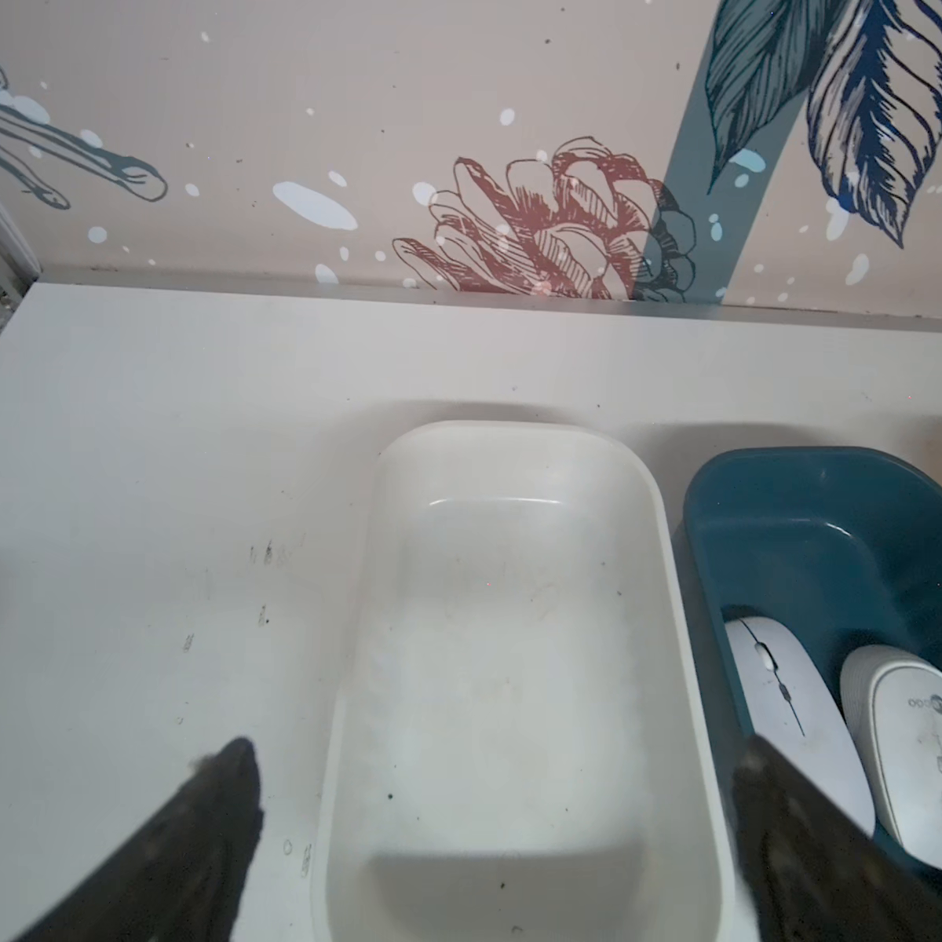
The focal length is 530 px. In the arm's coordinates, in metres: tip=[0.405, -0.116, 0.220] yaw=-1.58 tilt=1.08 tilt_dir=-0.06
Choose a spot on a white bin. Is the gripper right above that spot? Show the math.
White bin: pixel (517, 653)
Going straight down, the gripper lands at: (454, 822)
Error right in the image ≈ 0.033 m
Error up in the image ≈ 0.076 m
Image right, in the arm's axes = (cos(yaw), sin(yaw)) = (cos(-1.58), sin(-1.58)) = (-0.009, -1.000)
Image up, in the arm's axes = (-sin(yaw), cos(yaw)) = (1.000, -0.009)
Move = error right * image right + error up * image up = 0.033 * (-0.009, -1.000) + 0.076 * (1.000, -0.009) = (0.076, -0.034) m
New position = tip + move = (0.405, -0.116) + (0.076, -0.034) = (0.481, -0.150) m
Distance to move = sqrt(0.076^2 + (-0.034)^2) = 0.083 m
Lined up (within 0.02 m)? 0.083 >= 0.02, so no
